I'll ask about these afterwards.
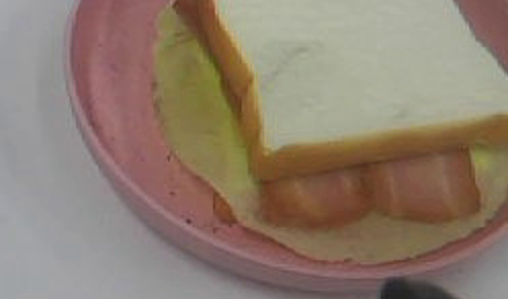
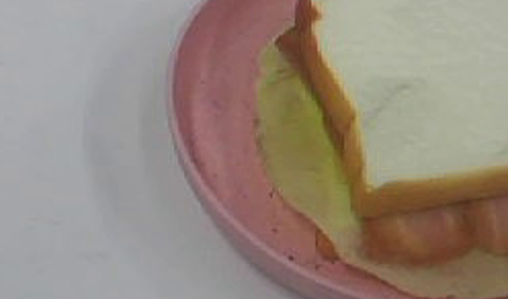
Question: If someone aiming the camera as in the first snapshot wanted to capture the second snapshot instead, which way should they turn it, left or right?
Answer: left

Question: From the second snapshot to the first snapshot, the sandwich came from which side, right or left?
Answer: right

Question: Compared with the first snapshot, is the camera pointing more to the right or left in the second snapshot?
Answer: left

